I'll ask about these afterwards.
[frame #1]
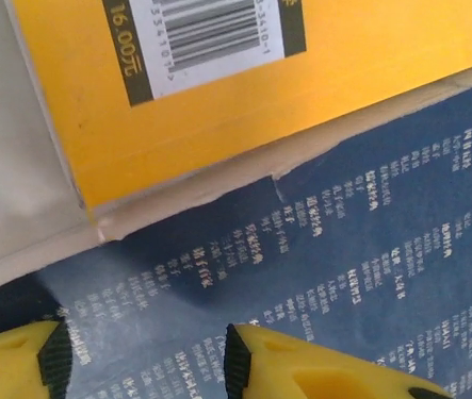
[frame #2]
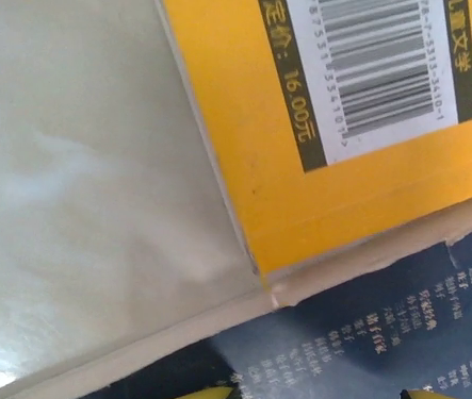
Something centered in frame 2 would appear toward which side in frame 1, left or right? left
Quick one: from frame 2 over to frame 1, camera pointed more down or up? down
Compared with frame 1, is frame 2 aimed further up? yes
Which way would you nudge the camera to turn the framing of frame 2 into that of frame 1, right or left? right
